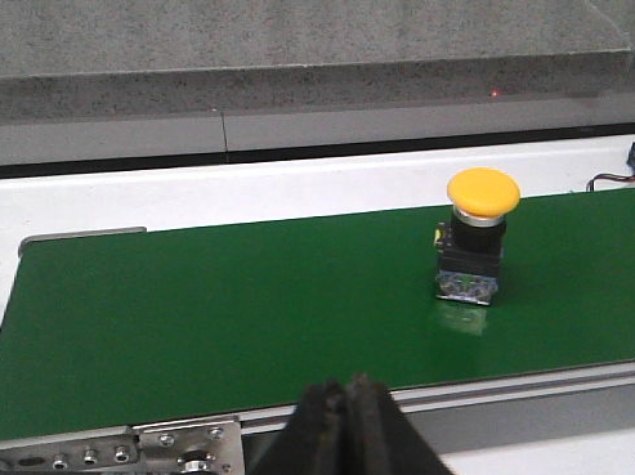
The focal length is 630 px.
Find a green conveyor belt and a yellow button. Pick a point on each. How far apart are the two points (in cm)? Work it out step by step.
Green conveyor belt: pixel (204, 321), depth ~ 36.0 cm
Yellow button: pixel (484, 192), depth ~ 33.3 cm
Difference in the image plane ~ 16.9 cm
Depth difference = 36.0 - 33.3 = 2.7 cm
Total distance = sqrt(difference in the image plane**2 + depth difference**2) = sqrt(16.9**2 + 2.7**2) = 17.1 cm
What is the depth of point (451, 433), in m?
0.39
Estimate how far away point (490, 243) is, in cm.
34.3
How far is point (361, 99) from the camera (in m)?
0.56
